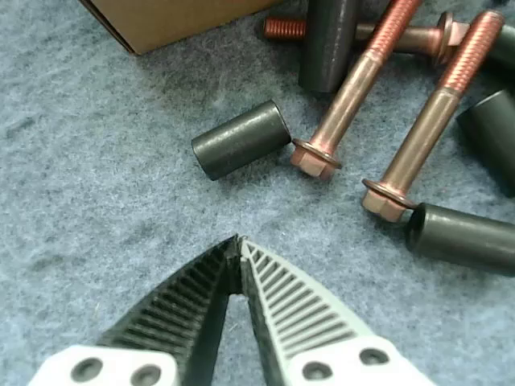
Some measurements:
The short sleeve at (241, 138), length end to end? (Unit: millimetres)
Probably 34 millimetres.
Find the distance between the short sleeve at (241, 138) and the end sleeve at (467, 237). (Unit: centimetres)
Around 8.2 centimetres, point to point.
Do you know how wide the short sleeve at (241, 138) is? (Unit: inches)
Best guess: 0.7 inches.
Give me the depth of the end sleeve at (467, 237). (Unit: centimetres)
That's 11.7 centimetres.
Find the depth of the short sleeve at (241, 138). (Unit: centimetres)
Its depth is about 13.0 centimetres.
